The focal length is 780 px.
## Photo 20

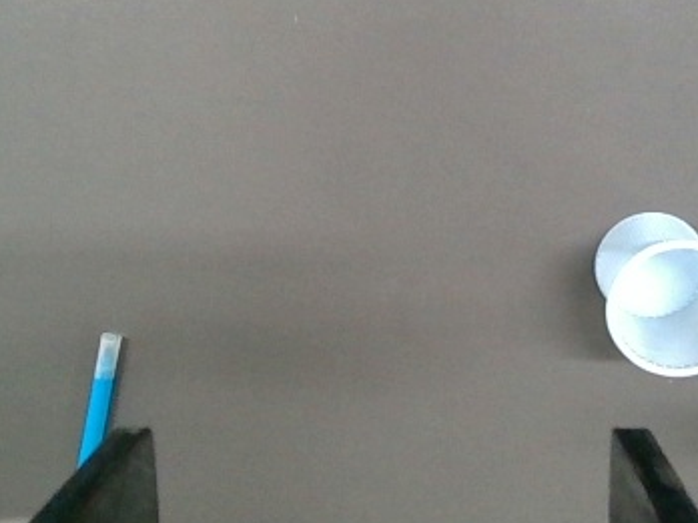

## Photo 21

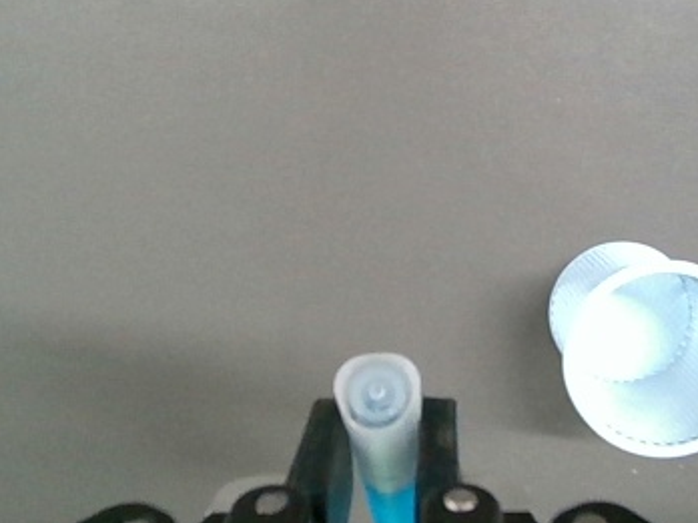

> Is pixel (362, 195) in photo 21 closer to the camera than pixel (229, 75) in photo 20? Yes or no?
yes
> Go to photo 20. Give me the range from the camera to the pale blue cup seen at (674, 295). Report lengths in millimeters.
559 mm
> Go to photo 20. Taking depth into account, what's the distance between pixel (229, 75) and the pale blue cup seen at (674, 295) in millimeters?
368 mm
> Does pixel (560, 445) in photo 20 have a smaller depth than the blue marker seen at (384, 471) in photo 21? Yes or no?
no
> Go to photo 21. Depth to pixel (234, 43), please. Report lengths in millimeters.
435 mm
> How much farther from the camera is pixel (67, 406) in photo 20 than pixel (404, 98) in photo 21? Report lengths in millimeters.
242 mm
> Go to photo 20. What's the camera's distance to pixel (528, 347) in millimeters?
598 mm
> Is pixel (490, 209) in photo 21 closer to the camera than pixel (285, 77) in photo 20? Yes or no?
yes
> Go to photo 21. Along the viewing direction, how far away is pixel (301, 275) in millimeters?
452 mm
